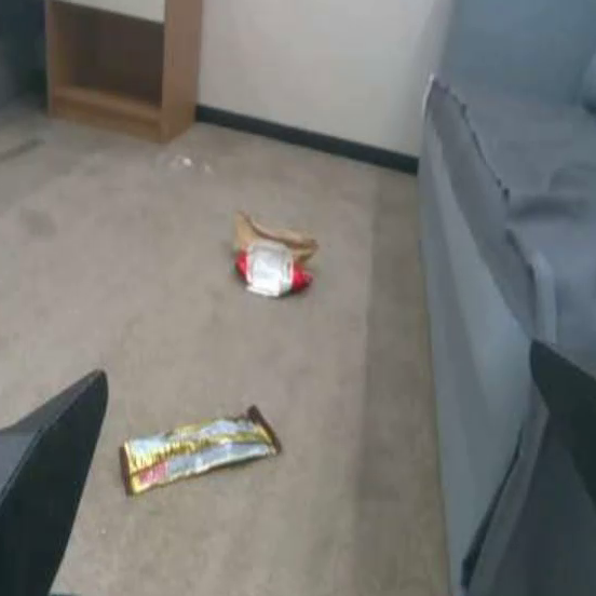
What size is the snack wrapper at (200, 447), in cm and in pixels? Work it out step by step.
True size ≈ 20.5 cm
Endpoints: (122, 470), (270, 427)
Size in pixels = √((270 - 122)² + (470 - 427)²) = 154 px
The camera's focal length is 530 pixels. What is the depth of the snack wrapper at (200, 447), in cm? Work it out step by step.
Depth = focal length × true size / size in pixels = 530 × 20.5 / 154 = 70.6 cm
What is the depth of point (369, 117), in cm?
186.3
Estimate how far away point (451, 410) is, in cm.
62.2
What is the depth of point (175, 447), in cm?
66.8
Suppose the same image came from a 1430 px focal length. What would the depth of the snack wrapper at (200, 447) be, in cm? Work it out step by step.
Depth = focal length × true size / size in pixels = 1430 × 20.5 / 154 = 190.4 cm
